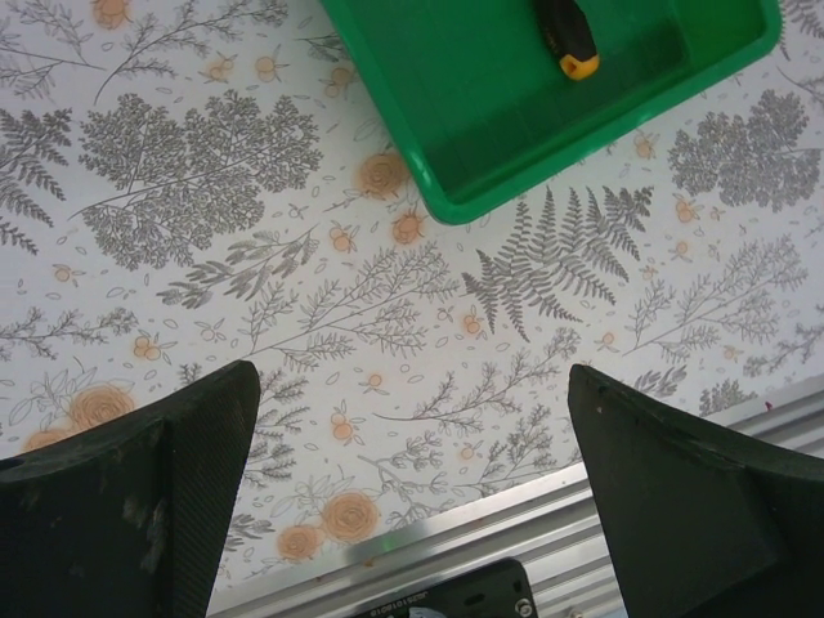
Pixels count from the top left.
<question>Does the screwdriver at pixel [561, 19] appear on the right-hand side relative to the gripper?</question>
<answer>Yes</answer>
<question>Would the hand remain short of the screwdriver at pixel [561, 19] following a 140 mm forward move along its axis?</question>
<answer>Yes</answer>
